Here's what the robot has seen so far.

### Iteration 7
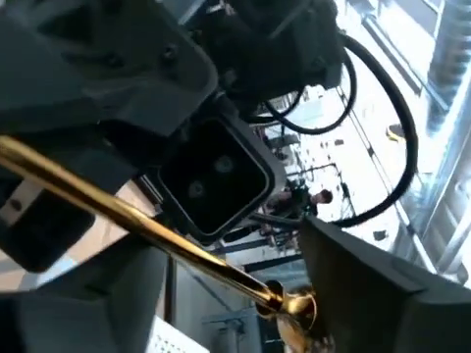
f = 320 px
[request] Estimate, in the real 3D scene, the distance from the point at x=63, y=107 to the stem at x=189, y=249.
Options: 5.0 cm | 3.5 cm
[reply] 5.0 cm
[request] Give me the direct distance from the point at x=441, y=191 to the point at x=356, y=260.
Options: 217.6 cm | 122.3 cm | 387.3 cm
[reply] 387.3 cm
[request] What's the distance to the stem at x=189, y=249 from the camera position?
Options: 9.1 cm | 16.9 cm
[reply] 9.1 cm

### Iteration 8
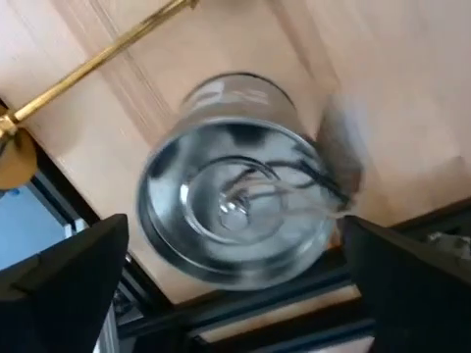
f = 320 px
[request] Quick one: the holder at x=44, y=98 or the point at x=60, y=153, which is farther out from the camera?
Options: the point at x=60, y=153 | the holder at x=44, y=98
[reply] the point at x=60, y=153
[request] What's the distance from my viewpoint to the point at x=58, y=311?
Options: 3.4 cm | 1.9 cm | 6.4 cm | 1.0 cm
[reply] 6.4 cm
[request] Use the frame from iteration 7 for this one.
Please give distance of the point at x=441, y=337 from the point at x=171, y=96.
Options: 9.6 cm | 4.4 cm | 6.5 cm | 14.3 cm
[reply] 9.6 cm
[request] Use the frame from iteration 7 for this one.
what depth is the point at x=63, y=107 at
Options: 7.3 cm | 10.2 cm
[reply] 7.3 cm
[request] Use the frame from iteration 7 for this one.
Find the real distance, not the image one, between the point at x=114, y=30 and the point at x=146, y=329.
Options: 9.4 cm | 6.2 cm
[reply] 9.4 cm
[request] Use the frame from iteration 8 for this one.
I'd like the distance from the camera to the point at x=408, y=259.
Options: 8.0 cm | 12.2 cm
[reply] 8.0 cm
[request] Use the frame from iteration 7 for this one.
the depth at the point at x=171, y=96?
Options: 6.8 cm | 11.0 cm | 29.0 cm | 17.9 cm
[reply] 11.0 cm
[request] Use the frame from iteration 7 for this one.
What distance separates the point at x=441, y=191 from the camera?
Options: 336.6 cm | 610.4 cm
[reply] 336.6 cm
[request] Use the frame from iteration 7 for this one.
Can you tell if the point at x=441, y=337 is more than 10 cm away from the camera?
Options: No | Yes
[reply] No
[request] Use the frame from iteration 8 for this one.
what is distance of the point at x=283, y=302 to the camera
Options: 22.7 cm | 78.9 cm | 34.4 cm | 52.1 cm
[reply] 22.7 cm
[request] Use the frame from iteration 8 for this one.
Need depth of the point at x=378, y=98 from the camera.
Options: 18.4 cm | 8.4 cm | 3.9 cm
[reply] 18.4 cm
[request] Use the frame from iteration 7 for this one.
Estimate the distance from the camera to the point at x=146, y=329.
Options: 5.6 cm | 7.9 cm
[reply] 7.9 cm
